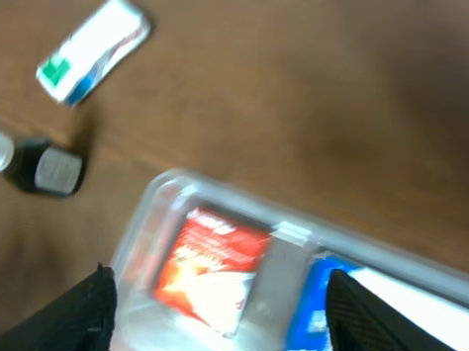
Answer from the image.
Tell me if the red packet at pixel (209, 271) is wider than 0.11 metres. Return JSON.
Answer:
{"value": false}
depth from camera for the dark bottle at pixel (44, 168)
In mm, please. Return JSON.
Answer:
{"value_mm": 282}
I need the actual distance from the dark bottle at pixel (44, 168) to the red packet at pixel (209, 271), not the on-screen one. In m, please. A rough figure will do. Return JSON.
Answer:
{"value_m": 0.17}
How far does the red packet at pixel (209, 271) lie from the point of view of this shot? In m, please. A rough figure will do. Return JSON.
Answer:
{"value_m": 0.26}
